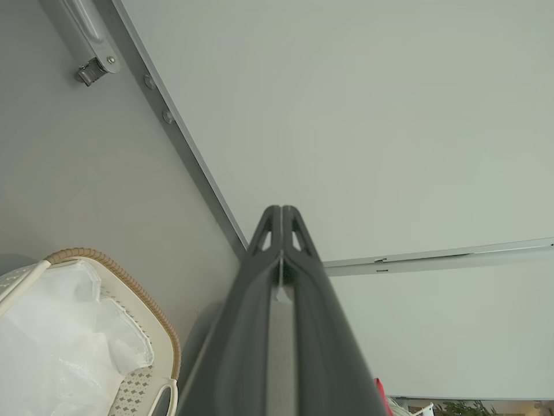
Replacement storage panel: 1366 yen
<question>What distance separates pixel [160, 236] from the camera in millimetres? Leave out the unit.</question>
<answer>702</answer>
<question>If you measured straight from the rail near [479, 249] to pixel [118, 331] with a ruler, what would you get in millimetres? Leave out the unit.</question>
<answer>881</answer>
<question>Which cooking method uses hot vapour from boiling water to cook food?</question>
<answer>Steaming</answer>
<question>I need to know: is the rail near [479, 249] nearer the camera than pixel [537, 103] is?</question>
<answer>no</answer>
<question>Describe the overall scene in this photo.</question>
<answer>A dark grey gripper points into a view of plain pale panels and a grey wall, edged by metal strips. At the lower left is a cream basket with a brown rim and a thin white liner. A few partly visible items, including something red, sit at the lower right edge.</answer>
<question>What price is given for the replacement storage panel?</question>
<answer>1366 yen</answer>
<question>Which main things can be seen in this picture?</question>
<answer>Gripper, lined basket, pale panels, metal strips, grey wall, metal bracket</answer>
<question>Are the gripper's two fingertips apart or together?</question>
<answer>Together (closed)</answer>
